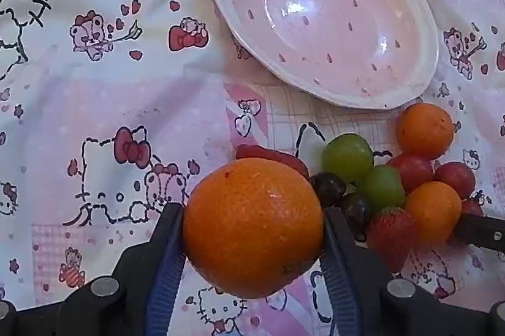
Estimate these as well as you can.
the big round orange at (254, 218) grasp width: 3.9 cm
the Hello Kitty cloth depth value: 19.3 cm
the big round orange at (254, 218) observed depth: 9.3 cm
